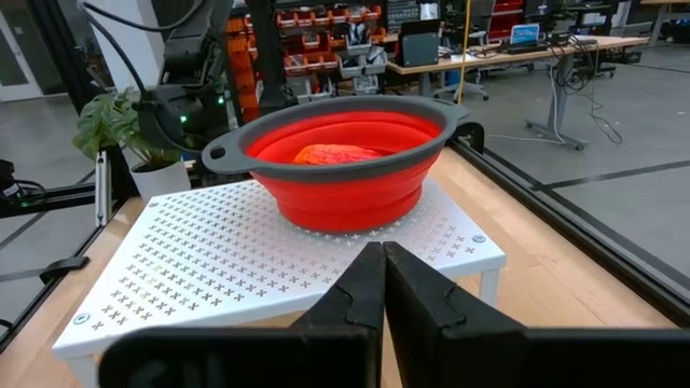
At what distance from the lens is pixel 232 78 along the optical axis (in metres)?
2.502

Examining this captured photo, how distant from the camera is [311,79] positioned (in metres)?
2.342

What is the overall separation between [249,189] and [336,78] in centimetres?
206.5

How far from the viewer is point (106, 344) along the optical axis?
0.230 metres

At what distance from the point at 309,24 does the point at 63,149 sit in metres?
3.040

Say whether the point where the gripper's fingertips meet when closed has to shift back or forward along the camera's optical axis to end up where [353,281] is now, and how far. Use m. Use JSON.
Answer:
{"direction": "back", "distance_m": 0.034}

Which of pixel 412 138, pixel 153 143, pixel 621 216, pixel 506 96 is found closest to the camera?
pixel 412 138

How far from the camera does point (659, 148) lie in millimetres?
2555

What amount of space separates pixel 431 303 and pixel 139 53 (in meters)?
4.544

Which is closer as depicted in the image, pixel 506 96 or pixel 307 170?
pixel 307 170

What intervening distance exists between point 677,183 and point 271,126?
273.4 cm

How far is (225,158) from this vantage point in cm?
26.8

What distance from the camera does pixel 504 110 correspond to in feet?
12.097

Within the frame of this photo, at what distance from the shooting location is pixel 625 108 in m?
3.387

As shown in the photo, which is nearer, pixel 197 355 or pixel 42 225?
pixel 197 355

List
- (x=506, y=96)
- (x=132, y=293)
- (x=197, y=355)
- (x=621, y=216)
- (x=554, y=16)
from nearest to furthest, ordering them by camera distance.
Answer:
(x=197, y=355), (x=132, y=293), (x=621, y=216), (x=554, y=16), (x=506, y=96)

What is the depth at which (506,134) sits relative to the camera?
3101 mm

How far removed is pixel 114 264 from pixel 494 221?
0.490 meters

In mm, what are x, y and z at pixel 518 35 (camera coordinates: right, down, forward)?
(1198, -1120, 2407)

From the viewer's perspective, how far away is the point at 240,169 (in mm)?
247

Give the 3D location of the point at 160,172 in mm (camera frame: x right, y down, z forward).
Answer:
(-337, -40, 624)

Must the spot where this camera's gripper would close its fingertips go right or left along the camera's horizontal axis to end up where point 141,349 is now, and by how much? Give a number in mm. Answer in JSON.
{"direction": "left", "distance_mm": 31}

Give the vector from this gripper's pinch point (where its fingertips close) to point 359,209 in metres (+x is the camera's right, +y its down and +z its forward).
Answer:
(0.000, -0.007, 0.166)

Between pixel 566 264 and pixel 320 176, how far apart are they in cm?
37.0

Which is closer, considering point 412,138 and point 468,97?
point 412,138

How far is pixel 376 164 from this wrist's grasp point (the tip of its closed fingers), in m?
0.133

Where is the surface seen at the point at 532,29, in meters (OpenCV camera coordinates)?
(1.282, -1.145, 2.379)
